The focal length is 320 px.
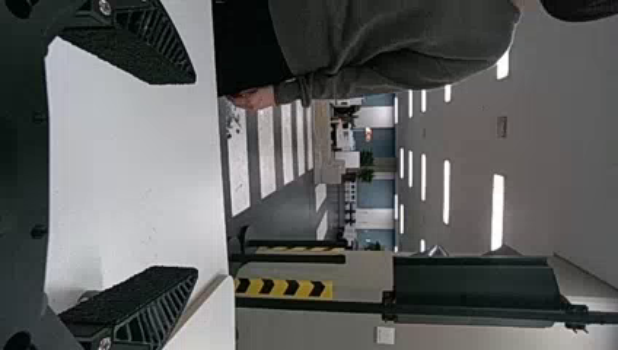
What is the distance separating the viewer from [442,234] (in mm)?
6558

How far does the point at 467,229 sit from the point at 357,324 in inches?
138.48

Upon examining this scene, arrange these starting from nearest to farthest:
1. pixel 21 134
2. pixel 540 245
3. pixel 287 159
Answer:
pixel 21 134
pixel 540 245
pixel 287 159

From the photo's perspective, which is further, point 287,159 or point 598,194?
point 287,159

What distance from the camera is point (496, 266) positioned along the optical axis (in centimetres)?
147.3

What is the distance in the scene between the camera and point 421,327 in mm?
2206

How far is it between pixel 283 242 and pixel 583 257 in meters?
2.35

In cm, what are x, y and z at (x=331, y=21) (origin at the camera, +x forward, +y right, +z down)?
(69.9, 3.9, -33.8)

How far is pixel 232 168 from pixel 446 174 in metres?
4.87

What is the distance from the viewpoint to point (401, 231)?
37.162 ft

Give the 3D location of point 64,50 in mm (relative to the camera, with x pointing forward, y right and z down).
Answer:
(297, -236, -117)

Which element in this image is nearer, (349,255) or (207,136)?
(207,136)

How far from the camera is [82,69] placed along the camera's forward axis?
315mm

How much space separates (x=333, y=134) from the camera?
9.39 metres

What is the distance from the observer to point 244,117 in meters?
2.77

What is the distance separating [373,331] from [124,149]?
2.30 m

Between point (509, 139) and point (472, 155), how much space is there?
120.6 cm

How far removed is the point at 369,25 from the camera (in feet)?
2.26

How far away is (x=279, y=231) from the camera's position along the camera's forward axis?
12.744 feet

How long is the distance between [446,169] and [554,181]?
3.43m

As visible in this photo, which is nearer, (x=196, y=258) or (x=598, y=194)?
(x=196, y=258)

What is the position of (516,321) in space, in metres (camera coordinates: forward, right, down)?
(1.447, 0.935, 0.683)

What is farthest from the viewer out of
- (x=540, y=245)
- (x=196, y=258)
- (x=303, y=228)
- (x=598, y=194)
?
(x=303, y=228)
